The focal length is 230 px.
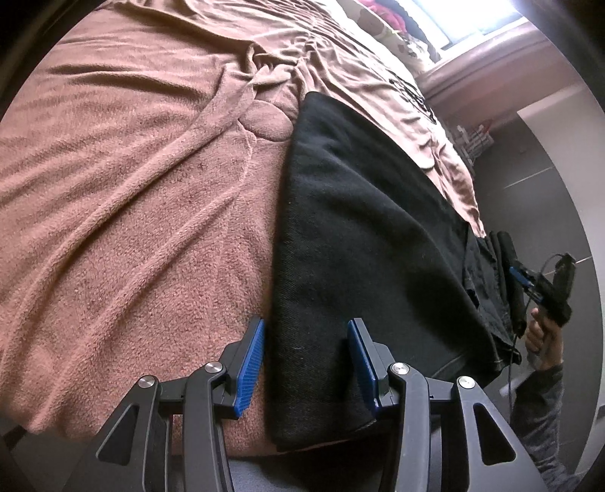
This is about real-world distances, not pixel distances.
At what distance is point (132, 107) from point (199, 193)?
8.7 cm

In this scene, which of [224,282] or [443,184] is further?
[443,184]

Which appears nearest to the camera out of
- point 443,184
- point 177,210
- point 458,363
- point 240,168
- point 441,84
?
point 177,210

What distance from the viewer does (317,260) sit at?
0.131 m

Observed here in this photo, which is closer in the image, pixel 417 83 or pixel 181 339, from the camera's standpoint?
pixel 181 339

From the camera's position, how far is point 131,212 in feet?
0.296

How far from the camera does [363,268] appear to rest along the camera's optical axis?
151 millimetres

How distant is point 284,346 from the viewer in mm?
106

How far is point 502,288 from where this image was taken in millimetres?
431

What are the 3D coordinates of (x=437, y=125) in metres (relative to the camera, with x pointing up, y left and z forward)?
(0.481, -0.472, 0.617)

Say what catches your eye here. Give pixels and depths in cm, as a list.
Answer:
- blanket [132,181]: 9.0 cm
- pants [362,235]: 16.0 cm

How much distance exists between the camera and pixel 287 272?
4.76 inches

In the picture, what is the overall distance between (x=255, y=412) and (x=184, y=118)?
0.184 meters

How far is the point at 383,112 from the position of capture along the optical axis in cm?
35.4

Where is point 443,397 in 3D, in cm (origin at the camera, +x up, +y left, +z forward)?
(-4.7, -4.9, 6.0)

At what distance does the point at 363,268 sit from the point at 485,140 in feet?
6.182

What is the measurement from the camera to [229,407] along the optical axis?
2.42 inches

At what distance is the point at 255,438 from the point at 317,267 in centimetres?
9.9
